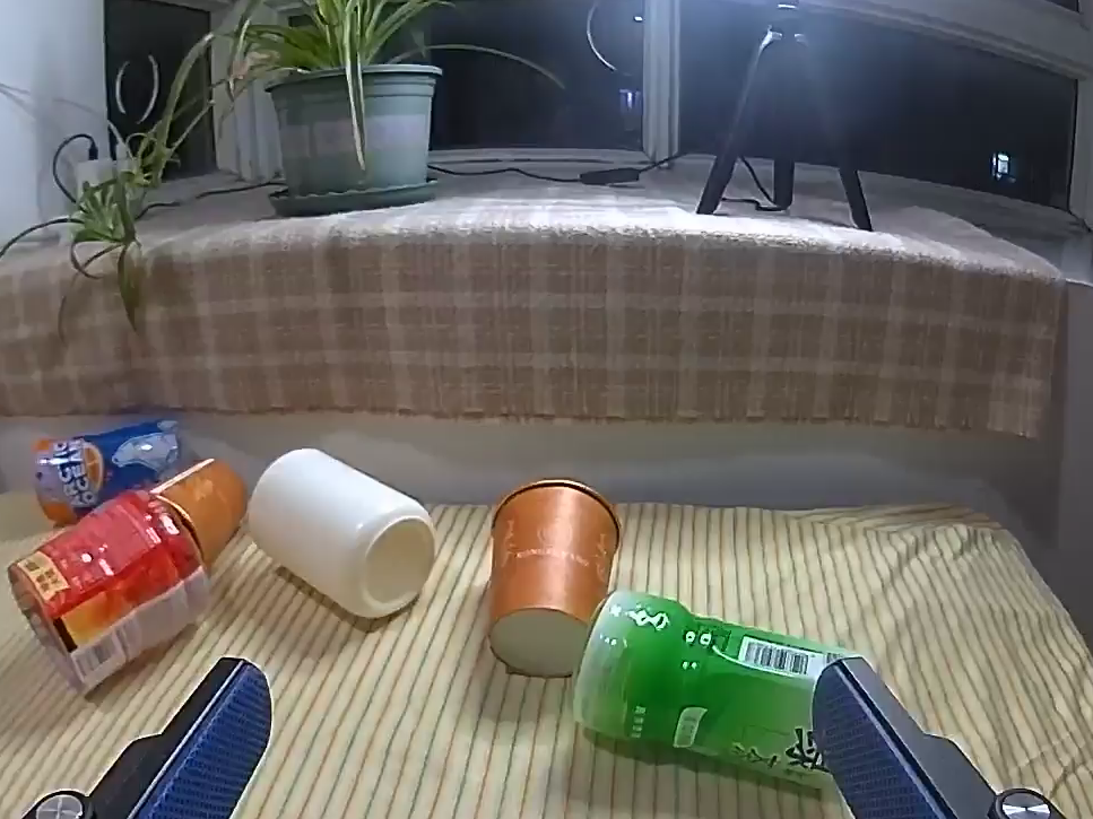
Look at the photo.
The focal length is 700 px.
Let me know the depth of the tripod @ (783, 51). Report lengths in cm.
about 41.8 cm

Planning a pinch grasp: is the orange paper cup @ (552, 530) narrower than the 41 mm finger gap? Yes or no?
no

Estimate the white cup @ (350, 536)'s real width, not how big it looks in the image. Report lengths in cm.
about 6.7 cm

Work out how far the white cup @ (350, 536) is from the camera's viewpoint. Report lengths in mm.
about 346 mm

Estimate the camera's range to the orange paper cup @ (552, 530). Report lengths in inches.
about 13.6 in

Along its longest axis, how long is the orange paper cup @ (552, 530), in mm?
about 102 mm

